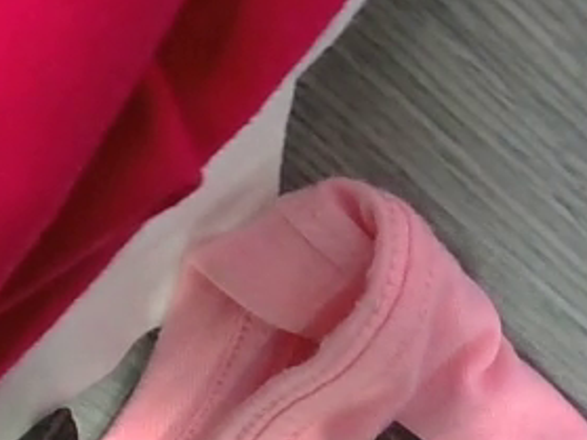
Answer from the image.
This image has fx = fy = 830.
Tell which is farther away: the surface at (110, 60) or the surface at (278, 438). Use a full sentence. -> Looking at the surface at (110, 60) and the surface at (278, 438), the one further back is the surface at (278, 438).
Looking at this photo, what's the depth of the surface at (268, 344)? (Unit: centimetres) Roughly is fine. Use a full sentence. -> The distance between the lens and the surface at (268, 344) is 14 cm.
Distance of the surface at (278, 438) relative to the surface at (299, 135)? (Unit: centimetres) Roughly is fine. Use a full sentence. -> The surface at (278, 438) lies at a distance from the surface at (299, 135) of about 5 cm.
